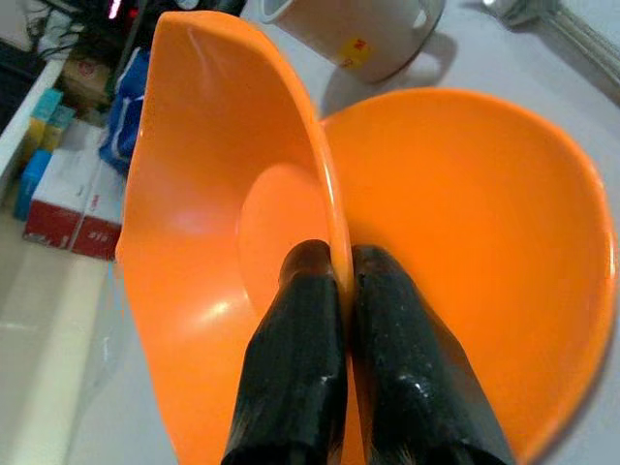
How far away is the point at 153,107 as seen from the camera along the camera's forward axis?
187 millimetres

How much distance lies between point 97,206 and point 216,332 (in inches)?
32.80

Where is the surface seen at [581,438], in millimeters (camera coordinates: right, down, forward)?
(72, 55, 103)

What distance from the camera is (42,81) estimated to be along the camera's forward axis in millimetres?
1002

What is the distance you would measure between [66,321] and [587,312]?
987 millimetres

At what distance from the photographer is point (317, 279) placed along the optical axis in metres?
0.07

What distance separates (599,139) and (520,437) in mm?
96

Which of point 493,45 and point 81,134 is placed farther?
point 81,134

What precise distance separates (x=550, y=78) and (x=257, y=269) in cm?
15.1

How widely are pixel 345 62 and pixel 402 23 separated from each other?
39 millimetres

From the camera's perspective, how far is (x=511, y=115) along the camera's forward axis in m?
0.15

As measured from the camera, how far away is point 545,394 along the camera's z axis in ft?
0.35

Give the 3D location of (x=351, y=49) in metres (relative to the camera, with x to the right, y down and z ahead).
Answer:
(0.026, -0.104, 0.229)

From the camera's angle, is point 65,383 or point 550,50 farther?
point 65,383

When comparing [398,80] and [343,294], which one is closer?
[343,294]

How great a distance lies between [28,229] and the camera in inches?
35.16

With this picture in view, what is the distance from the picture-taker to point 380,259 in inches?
3.04

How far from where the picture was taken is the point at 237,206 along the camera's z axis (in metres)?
0.21

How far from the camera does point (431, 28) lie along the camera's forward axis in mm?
223

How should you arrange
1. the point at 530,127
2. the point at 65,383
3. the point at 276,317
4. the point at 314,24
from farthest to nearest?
the point at 65,383
the point at 314,24
the point at 530,127
the point at 276,317

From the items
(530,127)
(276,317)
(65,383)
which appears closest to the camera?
(276,317)

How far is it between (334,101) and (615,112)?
0.588ft

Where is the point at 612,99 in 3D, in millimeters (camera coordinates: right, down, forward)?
(102, -43, 131)
